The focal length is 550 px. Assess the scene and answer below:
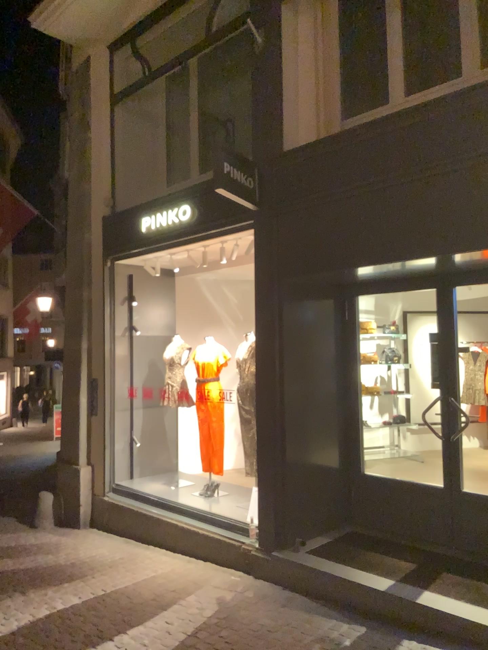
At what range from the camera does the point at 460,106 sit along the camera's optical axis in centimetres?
351

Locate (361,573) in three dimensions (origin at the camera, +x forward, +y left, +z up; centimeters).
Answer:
(390, -84, -183)

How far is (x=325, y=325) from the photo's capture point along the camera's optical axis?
4906 millimetres

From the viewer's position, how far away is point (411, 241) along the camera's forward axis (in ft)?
12.2

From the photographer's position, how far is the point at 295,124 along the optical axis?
15.5 ft

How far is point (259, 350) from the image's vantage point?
180 inches

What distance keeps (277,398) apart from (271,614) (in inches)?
61.7

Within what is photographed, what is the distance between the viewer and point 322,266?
169 inches

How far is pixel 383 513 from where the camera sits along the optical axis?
189 inches

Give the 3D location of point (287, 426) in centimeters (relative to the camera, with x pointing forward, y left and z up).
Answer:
(450, -36, -90)

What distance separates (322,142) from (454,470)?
112 inches

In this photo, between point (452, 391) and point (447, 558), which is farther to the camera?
point (452, 391)

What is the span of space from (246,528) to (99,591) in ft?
4.29

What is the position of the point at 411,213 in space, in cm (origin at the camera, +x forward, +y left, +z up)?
(372, -115, 72)

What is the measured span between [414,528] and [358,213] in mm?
2676

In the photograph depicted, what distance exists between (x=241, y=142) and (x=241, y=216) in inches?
27.0

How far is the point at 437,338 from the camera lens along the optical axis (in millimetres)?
4496

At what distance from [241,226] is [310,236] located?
70 cm

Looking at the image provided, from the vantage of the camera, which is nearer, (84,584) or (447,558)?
(447,558)

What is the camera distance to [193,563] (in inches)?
194
